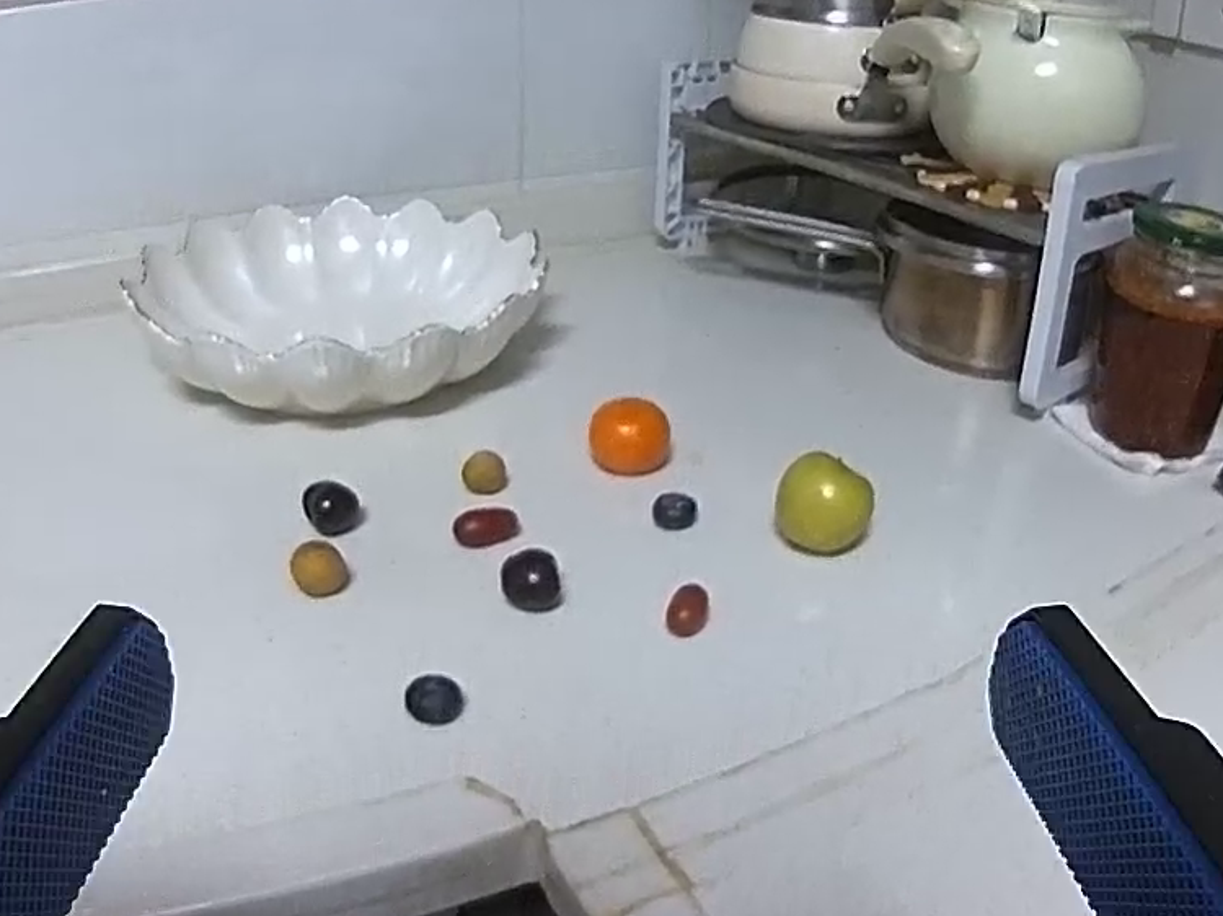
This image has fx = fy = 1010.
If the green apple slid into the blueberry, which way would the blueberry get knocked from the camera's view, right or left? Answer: left
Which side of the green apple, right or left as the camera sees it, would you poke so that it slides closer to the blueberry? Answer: right
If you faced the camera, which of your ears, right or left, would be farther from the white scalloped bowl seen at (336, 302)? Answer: left
